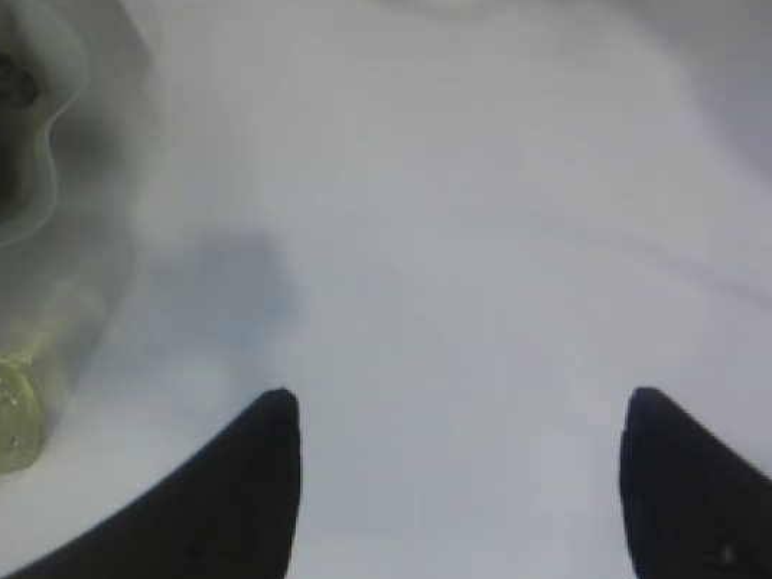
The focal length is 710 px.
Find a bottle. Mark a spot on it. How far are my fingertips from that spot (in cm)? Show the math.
Where the fingertips would meet: pixel (463, 437), depth ≈ 12.0 cm
Bottle: pixel (9, 426), depth ≈ 32.9 cm
Ahead = object depth − fingertip depth = 32.9 − 12.0 = 20.9 cm
Right of the fingertips ≈ -20.5 cm
Down from the fingertips ≈ 4.9 cm
Total distance = √(ahead² + right² + down²) = √(20.9² + (-20.5)² + 4.9²) = 29.7 cm
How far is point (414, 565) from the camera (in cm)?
36.4
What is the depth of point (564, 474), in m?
0.38
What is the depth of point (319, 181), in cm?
39.1
